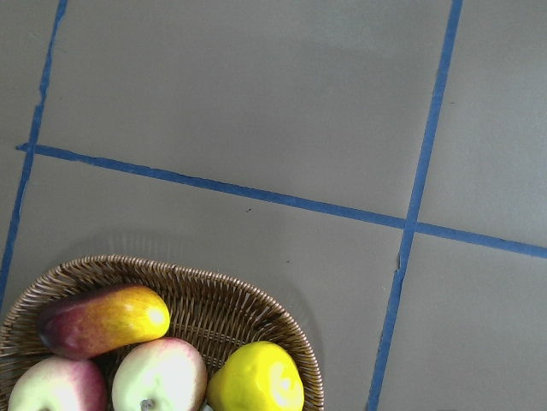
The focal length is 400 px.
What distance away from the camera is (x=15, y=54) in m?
0.422

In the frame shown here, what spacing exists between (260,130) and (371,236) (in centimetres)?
15.3

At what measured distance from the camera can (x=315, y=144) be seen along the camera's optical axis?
1.297 ft

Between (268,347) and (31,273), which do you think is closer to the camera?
(268,347)

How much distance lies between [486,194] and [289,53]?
238mm

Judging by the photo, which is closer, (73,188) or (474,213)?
(474,213)

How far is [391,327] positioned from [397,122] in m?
0.201

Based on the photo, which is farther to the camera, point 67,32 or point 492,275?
point 67,32

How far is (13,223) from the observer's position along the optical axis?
420mm

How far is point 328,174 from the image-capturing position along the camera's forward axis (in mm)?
394

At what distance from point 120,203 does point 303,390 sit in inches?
10.14

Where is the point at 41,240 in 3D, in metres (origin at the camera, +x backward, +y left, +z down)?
(-0.416, 0.246, 0.038)

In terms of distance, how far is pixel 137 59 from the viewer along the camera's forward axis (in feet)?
1.350

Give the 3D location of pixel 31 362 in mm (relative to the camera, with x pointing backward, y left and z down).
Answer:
(-386, 239, 155)

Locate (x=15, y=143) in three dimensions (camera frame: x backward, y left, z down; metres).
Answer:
(-0.421, 0.276, -0.065)

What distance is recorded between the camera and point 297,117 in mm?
397

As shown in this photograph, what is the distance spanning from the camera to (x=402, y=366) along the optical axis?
386 millimetres

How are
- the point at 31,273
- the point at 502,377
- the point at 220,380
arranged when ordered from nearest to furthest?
1. the point at 220,380
2. the point at 502,377
3. the point at 31,273

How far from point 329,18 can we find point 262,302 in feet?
0.935

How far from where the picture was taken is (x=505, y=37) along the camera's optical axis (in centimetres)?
38.2

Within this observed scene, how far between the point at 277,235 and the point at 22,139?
29.0 cm

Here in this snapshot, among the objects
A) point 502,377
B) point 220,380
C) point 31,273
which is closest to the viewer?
point 220,380

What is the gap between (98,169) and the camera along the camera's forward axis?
413 millimetres
